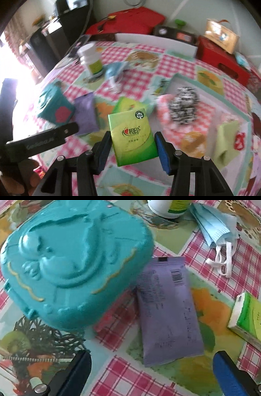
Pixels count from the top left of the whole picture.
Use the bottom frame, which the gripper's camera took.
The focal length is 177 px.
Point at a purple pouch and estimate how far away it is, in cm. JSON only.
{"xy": [168, 309], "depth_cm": 16.0}
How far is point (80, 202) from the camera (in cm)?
9.1
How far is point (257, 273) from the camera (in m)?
0.231
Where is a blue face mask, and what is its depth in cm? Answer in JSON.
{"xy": [217, 229], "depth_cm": 18.9}
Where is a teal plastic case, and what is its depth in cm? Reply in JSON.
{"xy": [73, 263], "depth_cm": 7.5}
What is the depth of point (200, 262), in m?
0.205
